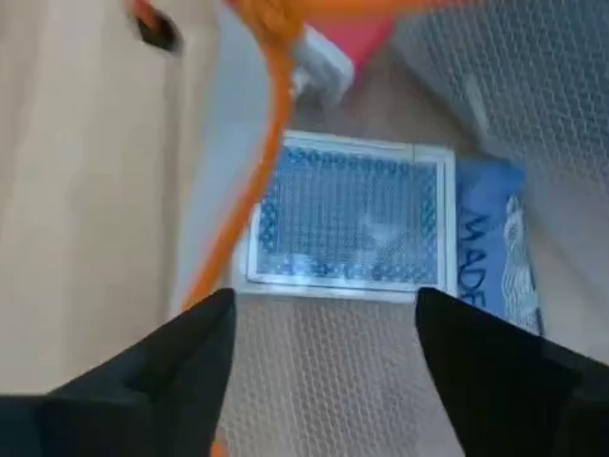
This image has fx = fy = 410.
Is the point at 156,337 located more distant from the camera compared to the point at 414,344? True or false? False
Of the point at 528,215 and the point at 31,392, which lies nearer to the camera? point at 31,392
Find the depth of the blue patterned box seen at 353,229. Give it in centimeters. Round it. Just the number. 18
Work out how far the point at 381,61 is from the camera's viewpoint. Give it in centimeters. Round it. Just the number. 20
